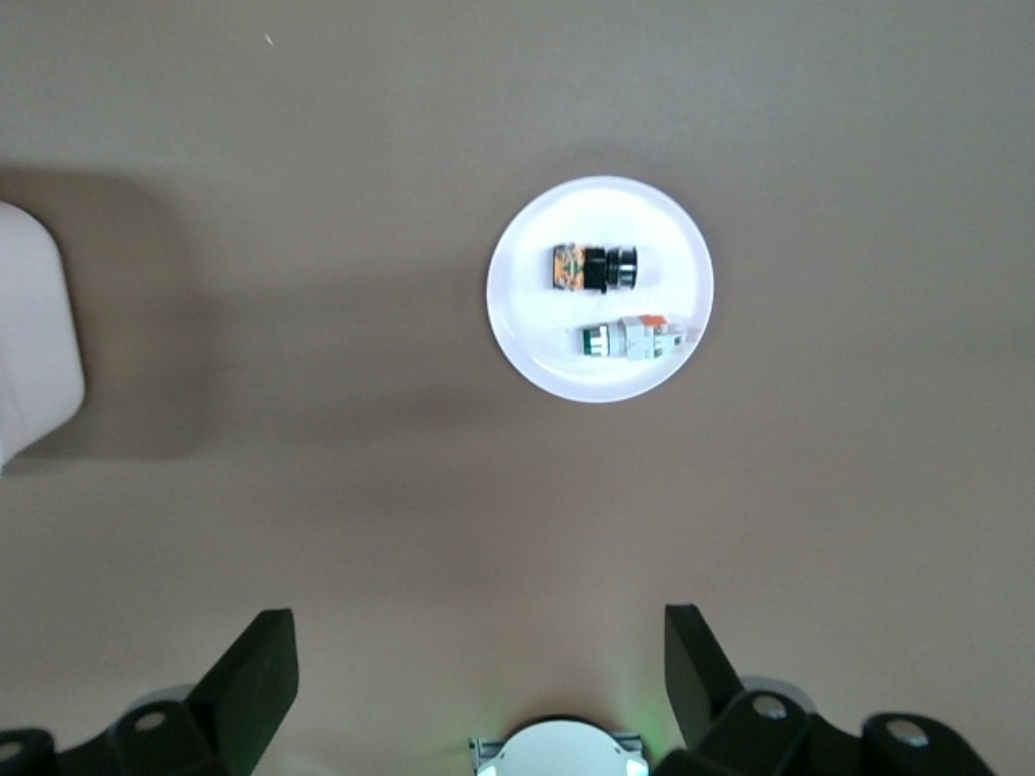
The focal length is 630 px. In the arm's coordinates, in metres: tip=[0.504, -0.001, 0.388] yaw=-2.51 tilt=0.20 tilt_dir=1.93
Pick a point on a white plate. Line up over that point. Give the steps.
White plate: pixel (534, 348)
Going straight down, the gripper lands at: (527, 323)
Offset right in the picture ≈ 0.006 m
Offset up in the picture ≈ -0.023 m
Picture right, in the arm's axes = (cos(yaw), sin(yaw)) = (cos(-2.51), sin(-2.51)) = (-0.807, -0.590)
Picture up, in the arm's axes = (-sin(yaw), cos(yaw)) = (0.590, -0.807)
Move = offset right · picture right + offset up · picture up = 0.006 · (-0.807, -0.590) + (-0.023) · (0.590, -0.807) = (-0.018, 0.015) m
Goal = tip + move = (0.504, -0.001) + (-0.018, 0.015) = (0.486, 0.014) m
Length of the move = √((-0.018)² + 0.015²) = 0.023 m
Lined up before the move (within 0.02 m)? 0.023 ≥ 0.02, so no
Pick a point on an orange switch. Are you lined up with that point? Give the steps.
Orange switch: pixel (594, 269)
Going straight down, the gripper lands at: (527, 323)
Offset right in the picture ≈ 0.053 m
Offset up in the picture ≈ 0.048 m
Picture right, in the arm's axes = (cos(yaw), sin(yaw)) = (cos(-2.51), sin(-2.51)) = (-0.807, -0.590)
Picture up, in the arm's axes = (-sin(yaw), cos(yaw)) = (0.590, -0.807)
Move = offset right · picture right + offset up · picture up = 0.053 · (-0.807, -0.590) + 0.048 · (0.590, -0.807) = (-0.014, -0.070) m
Goal = tip + move = (0.504, -0.001) + (-0.014, -0.070) = (0.490, -0.071) m
Length of the move = √((-0.014)² + (-0.070)²) = 0.071 m
Lined up (within 0.02 m)? 0.071 ≥ 0.02, so no
